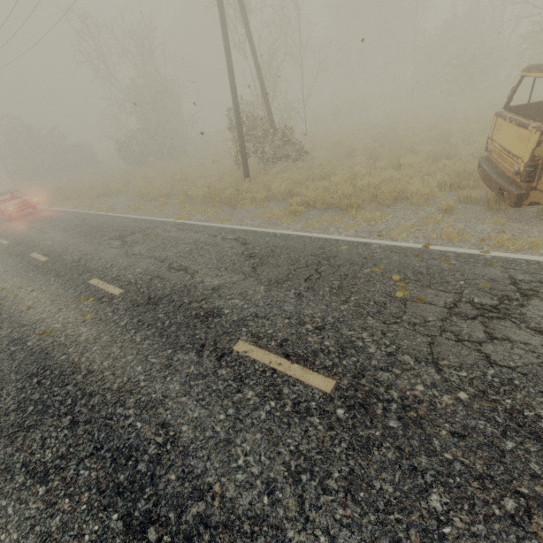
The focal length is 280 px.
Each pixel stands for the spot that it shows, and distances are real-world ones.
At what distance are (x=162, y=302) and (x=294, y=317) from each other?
269 centimetres

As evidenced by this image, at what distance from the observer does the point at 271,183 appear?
479 inches

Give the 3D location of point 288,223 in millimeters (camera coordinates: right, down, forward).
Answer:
(498, -1385, 8174)

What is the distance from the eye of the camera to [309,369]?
3.42 meters

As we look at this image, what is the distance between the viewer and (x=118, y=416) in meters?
3.45

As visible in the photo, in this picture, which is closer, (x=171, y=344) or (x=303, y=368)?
(x=303, y=368)

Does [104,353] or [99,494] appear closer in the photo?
[99,494]

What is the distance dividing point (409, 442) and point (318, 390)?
96 cm

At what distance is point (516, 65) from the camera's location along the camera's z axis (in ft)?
64.3

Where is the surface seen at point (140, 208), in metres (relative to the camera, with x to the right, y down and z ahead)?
(-6.09, -2.92, 13.15)

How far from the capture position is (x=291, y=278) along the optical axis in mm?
5249

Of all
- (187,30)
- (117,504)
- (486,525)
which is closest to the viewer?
(486,525)

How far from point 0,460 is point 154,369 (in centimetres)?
189

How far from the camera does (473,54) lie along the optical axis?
1968 cm

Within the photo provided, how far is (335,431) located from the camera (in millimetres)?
2751

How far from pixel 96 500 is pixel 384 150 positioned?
45.1ft

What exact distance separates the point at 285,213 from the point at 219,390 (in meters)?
6.25

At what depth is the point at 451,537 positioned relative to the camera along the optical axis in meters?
1.98

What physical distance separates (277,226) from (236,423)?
19.1 feet

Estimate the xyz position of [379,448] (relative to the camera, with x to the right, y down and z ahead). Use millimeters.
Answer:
(977, 1601, 2542)

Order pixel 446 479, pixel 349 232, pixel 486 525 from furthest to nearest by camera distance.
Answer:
pixel 349 232
pixel 446 479
pixel 486 525

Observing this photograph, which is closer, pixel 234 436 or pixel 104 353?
pixel 234 436
